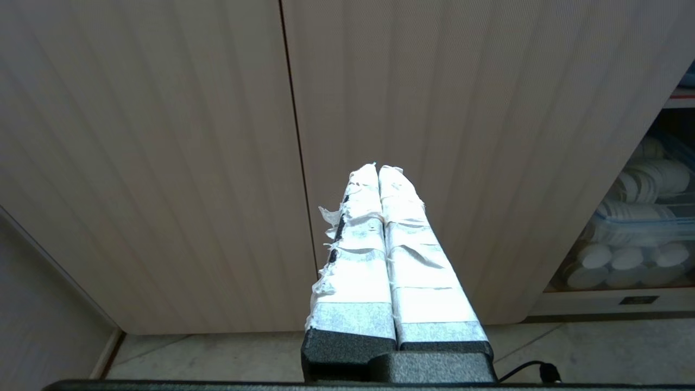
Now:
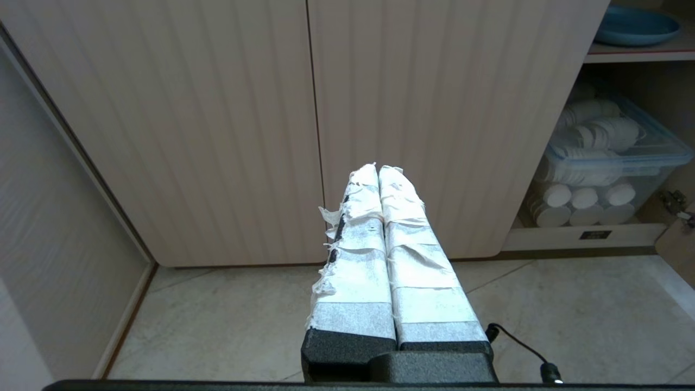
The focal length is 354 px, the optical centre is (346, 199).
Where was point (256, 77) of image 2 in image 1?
[226, 142]
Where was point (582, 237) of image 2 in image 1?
[622, 302]
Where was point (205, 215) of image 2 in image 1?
[175, 286]
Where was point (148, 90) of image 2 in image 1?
[87, 157]
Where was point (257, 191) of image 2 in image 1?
[235, 262]
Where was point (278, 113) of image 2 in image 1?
[257, 182]
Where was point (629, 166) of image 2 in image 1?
[685, 230]
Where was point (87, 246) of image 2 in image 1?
[27, 330]
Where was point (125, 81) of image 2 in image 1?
[56, 146]
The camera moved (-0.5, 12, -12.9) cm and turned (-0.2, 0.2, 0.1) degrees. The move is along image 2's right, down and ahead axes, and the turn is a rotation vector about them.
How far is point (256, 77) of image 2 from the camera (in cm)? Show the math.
Same point in image 1: (226, 142)
Lens distortion: small
With the camera's turn undone = (226, 142) rotated by (0.2, -0.2, -0.1) degrees = (224, 141)
Parallax in y = 141 − 77 = 64 px
Pixels from centre = 141 − 199 = -58 px
Depth = (focal length × move down − pixels from centre × move ahead) ÷ parallax = (354 × 12 − (-58) × (-12.9)) ÷ 64 = (4248 − 748.2) ÷ 64 = 3499.8 ÷ 64 = 54.7 cm
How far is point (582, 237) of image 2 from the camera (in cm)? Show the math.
Same point in image 1: (622, 302)
Lens distortion: small
With the camera's turn undone = (622, 302) rotated by (0.2, -0.2, -0.1) degrees = (620, 300)
Parallax in y = 300 − 237 = 63 px
Pixels from centre = 300 − 199 = 101 px
Depth = (focal length × move down − pixels from centre × move ahead) ÷ parallax = (354 × 12 − 101 × (-12.9)) ÷ 63 = (4248 − (-1302.9)) ÷ 63 = 5550.9 ÷ 63 = 88.1 cm
